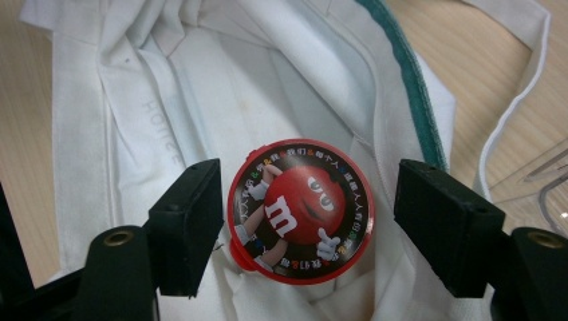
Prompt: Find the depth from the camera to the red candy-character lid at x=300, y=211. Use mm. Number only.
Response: 123

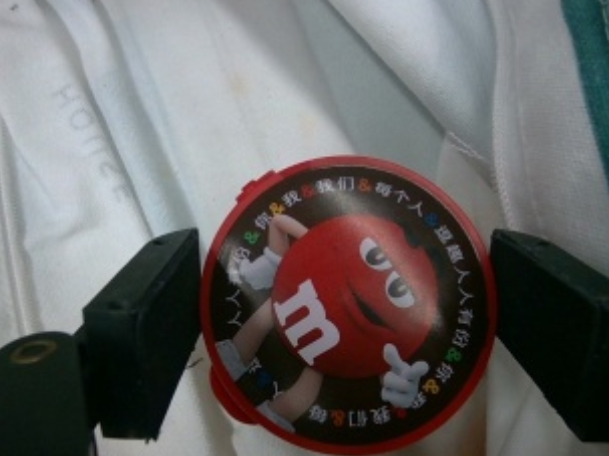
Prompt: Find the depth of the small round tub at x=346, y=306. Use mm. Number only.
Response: 91

